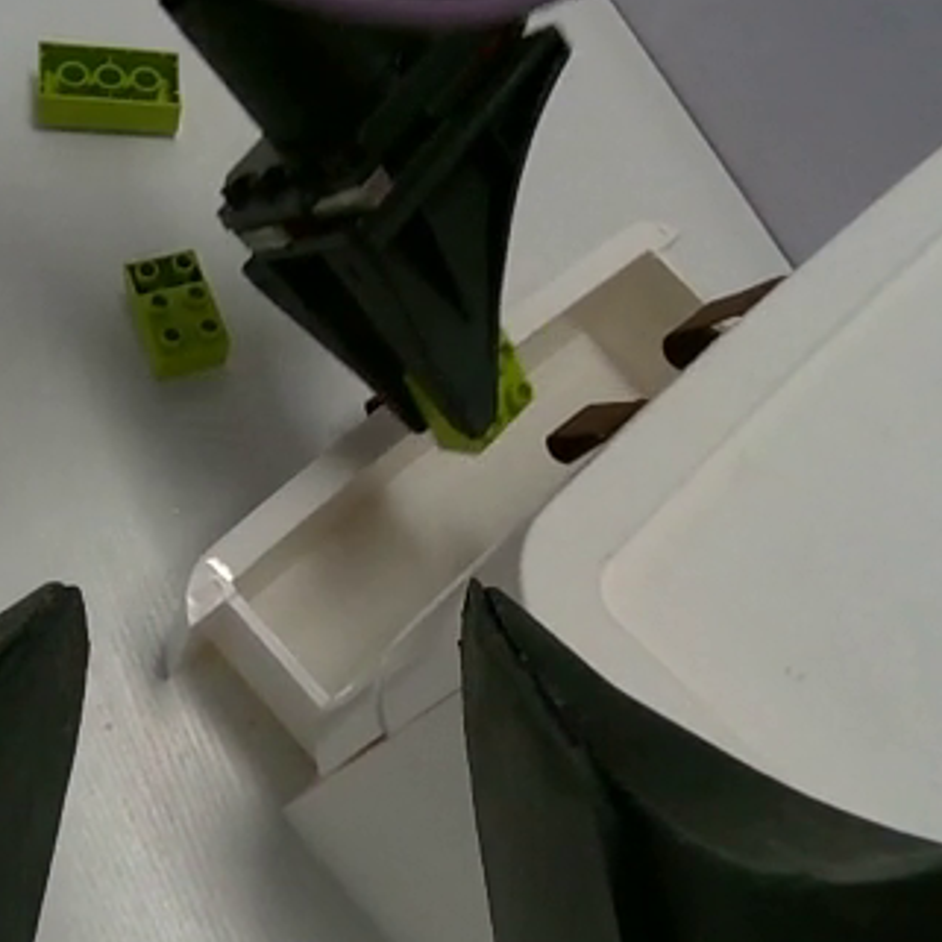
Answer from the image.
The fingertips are 11.6 inches off the work surface.
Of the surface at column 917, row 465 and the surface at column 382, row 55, the surface at column 382, row 55 is lower.
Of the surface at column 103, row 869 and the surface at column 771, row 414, the surface at column 771, row 414 is higher.
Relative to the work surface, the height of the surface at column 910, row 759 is 9.6 inches.
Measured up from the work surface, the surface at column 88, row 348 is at 0.0 inches.
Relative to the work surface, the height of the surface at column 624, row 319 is 1.5 inches.
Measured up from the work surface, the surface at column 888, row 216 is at 9.8 inches.
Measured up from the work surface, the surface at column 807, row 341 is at 9.9 inches.
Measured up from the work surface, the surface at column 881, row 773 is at 9.6 inches.
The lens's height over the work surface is 17.2 inches.
